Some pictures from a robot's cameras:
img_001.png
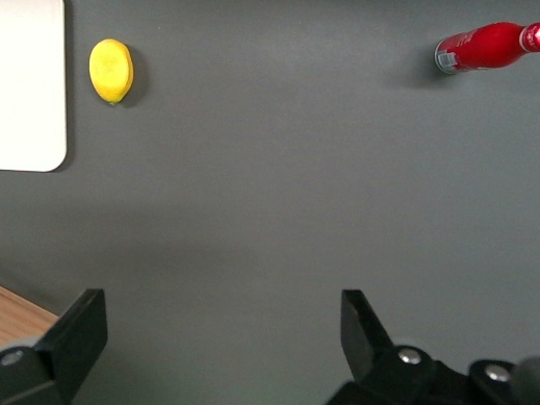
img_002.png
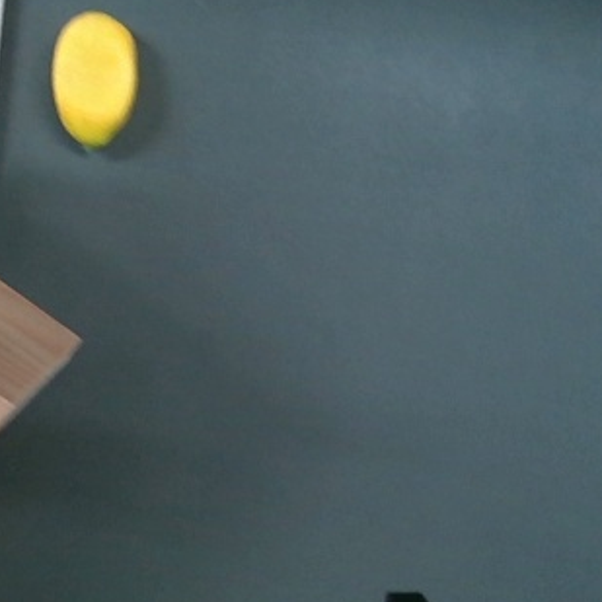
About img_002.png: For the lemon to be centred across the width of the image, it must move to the right.
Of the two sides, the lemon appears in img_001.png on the left.
